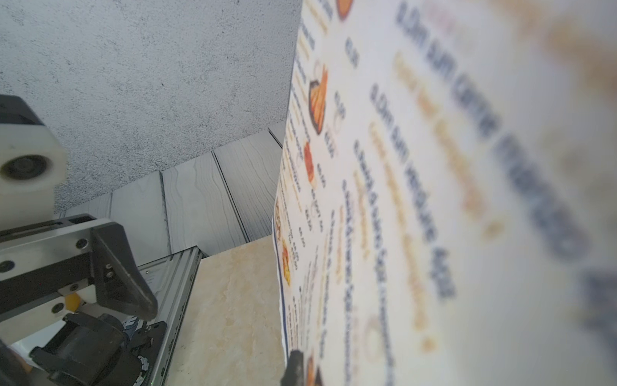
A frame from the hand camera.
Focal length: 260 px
(1) How far away does pixel column 11, row 149 sit from the point where this was shot?
Solution: 12.6 centimetres
(2) What's the length of the vector from pixel column 373, row 217 to pixel column 475, row 192?
Solution: 2.3 centimetres
(3) Pixel column 216, row 27 — depth?
Solution: 44.1 centimetres
(4) Camera distance of pixel column 74, row 305?
Solution: 18.7 centimetres
(5) Say the depth of pixel column 475, row 192.
Solution: 4.2 centimetres
(6) closer to camera: pixel column 373, row 217 or pixel column 188, row 66?
Solution: pixel column 373, row 217
